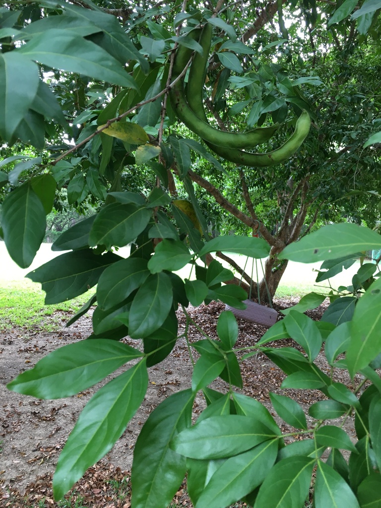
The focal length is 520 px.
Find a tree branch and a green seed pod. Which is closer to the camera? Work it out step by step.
Tree branch: at (117, 119), depth ≈ 83.2 cm
Green seed pod: at (203, 124), depth ≈ 96.1 cm
Comparison: 83.2 < 96.1
Answer: tree branch
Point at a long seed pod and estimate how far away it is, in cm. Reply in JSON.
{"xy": [202, 114], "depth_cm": 98.8}
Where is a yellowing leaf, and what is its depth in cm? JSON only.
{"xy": [127, 132], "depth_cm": 85.0}
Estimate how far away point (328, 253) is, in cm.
57.4
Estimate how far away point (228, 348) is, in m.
0.735
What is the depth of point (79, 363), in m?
0.656
